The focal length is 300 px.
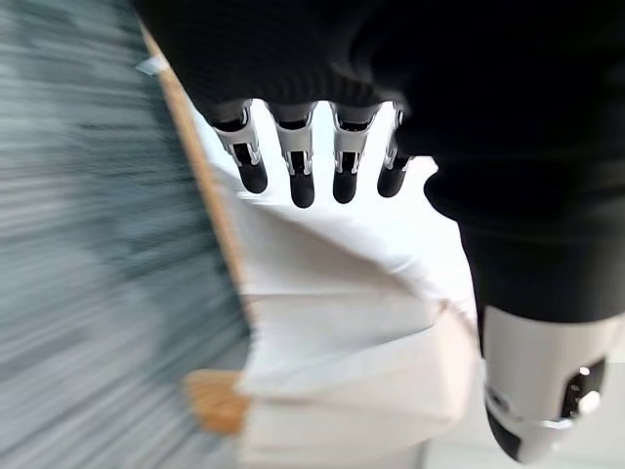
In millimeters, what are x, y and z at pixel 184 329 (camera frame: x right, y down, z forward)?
(-284, 164, 645)

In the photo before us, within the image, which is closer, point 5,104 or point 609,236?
point 609,236

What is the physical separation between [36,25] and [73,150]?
21.8cm

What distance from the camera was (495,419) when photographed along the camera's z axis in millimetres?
100

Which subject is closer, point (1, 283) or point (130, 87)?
point (1, 283)

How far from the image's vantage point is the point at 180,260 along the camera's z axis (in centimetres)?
66.3

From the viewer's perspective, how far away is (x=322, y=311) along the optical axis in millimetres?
436

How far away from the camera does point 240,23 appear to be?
0.056 meters

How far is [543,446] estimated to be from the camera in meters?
0.094

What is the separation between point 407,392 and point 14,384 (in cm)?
54.8

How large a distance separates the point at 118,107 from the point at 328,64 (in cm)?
72.0

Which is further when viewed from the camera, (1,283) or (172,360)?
(172,360)

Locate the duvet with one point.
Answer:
(332,264)

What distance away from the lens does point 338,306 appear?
42.6 centimetres

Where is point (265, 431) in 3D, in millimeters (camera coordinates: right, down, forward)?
(-88, 293, 501)

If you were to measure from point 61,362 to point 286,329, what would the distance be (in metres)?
0.353

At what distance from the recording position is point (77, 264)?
51.1cm

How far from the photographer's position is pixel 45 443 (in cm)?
43.9
